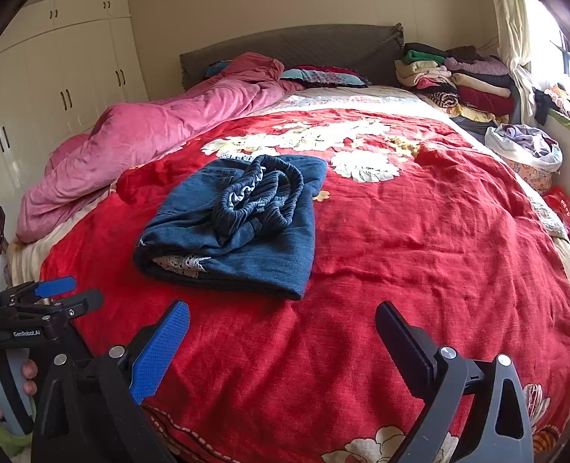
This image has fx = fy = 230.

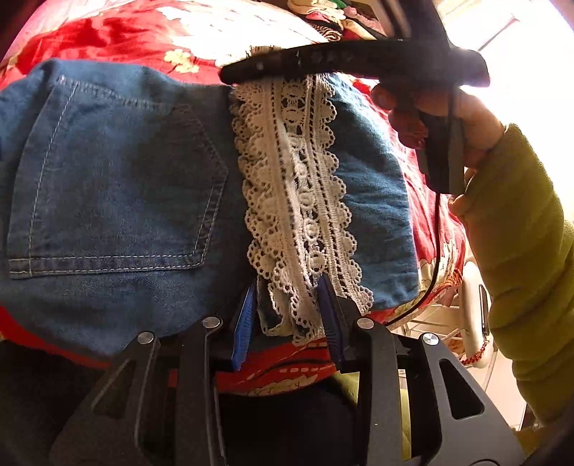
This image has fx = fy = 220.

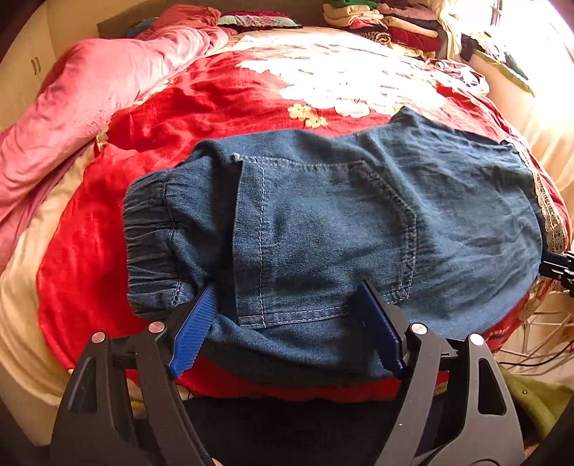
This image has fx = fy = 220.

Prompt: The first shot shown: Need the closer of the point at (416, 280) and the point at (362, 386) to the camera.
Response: The point at (362, 386).

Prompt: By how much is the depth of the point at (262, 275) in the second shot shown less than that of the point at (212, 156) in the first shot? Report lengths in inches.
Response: 12.2 inches.

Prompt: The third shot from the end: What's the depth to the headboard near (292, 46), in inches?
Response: 61.7 inches.

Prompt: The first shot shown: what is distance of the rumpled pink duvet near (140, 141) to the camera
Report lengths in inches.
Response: 20.0 inches.

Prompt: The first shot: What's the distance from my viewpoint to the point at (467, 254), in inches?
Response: 7.4 inches.

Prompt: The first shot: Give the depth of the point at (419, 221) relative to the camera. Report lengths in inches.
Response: 9.0 inches.

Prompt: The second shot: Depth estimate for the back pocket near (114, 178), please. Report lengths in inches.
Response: 3.2 inches.

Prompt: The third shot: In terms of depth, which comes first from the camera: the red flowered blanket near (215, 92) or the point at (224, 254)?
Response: The point at (224, 254).

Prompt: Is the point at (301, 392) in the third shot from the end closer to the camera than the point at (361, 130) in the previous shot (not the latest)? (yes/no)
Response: Yes.

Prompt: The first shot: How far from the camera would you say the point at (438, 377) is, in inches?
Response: 2.2 inches.

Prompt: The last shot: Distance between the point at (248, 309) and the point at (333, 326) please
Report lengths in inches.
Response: 1.7 inches.

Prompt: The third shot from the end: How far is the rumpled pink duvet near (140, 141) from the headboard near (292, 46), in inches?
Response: 71.0 inches.

